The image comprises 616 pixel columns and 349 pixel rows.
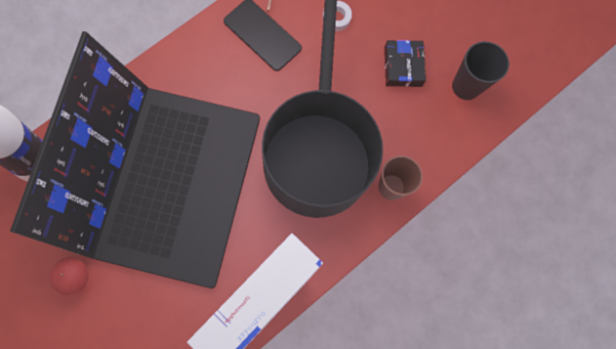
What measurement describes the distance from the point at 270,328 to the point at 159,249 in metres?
0.233

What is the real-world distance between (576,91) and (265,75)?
1.297 m

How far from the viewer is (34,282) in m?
1.025

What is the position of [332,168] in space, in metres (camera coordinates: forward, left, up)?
(1.110, -0.044, 0.011)

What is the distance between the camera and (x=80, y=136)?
3.130 feet

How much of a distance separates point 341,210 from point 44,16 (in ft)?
4.644

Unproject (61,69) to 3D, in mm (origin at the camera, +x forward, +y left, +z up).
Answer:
(1919, 792, 336)

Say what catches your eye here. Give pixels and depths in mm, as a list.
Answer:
- cup [399, 178]: 1113 mm
- phone [263, 34]: 1162 mm

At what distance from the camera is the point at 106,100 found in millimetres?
1004

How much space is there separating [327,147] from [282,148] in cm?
8.2

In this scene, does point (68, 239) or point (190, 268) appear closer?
point (68, 239)

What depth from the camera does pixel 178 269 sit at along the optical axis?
1.037m

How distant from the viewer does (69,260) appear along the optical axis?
991 mm

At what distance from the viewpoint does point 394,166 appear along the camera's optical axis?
1076mm

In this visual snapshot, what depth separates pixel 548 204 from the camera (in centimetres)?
192.5

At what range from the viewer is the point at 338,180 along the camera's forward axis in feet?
3.625
